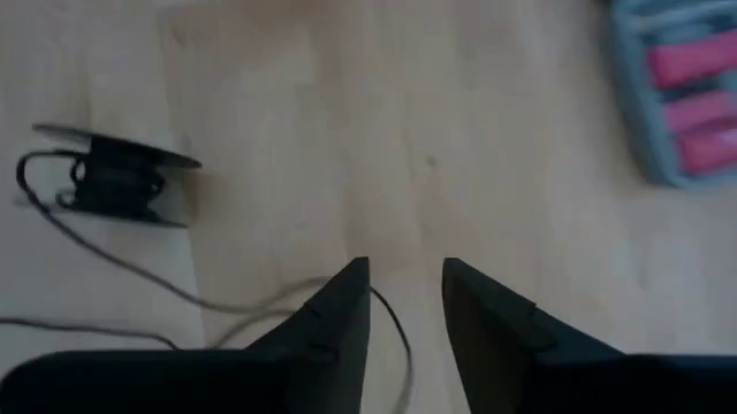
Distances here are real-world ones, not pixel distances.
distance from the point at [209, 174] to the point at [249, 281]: 6.5 cm
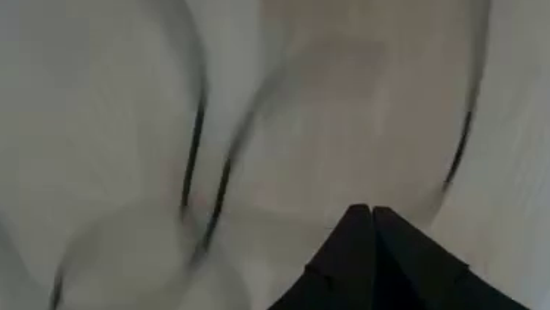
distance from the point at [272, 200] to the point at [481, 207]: 8.5 cm
